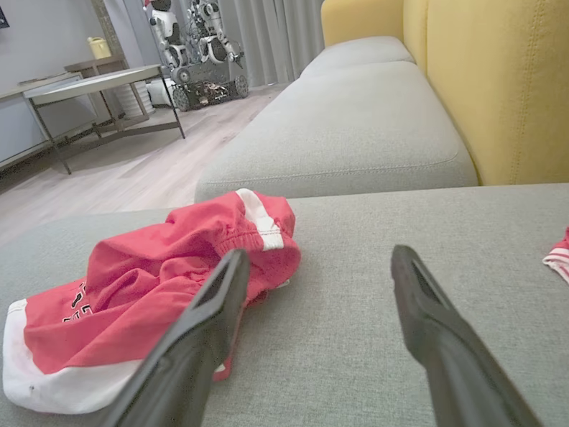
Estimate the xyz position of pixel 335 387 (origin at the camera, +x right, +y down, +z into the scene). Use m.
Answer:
(0.033, 0.112, 0.220)

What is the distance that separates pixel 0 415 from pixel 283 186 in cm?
49.8

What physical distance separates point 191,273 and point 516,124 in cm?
51.3

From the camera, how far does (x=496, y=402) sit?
0.187 ft

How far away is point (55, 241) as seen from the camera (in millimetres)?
526

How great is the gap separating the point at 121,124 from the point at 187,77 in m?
0.710

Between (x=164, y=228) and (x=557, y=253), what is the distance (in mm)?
327

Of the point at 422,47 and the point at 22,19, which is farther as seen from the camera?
the point at 22,19

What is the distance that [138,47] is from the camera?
3868mm

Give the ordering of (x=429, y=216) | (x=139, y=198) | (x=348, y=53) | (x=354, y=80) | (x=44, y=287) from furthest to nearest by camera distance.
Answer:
(x=348, y=53) > (x=139, y=198) > (x=354, y=80) > (x=44, y=287) > (x=429, y=216)

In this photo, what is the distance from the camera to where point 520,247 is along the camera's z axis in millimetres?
293

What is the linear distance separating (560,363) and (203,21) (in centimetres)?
368.7

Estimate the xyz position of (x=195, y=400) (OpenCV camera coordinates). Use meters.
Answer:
(-0.017, 0.037, 0.069)

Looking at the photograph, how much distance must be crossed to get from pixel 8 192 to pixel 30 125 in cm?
47.2

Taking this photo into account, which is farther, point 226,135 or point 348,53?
point 226,135

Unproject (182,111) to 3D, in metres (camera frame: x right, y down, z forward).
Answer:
(-0.905, -0.909, 3.298)

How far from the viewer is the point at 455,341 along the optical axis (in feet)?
0.232

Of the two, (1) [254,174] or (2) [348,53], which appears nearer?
(1) [254,174]

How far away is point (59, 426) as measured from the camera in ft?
0.813

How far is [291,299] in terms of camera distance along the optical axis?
0.968ft

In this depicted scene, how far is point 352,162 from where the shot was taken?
0.644m

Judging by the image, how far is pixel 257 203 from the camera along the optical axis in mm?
317

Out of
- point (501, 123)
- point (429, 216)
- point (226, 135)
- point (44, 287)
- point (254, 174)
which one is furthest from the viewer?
point (226, 135)
